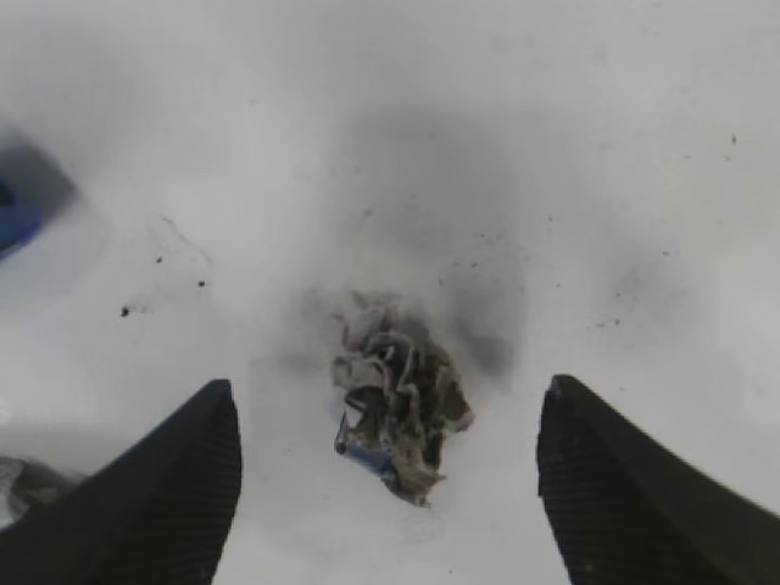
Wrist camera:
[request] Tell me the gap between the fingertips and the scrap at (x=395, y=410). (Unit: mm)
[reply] Roughly 4 mm
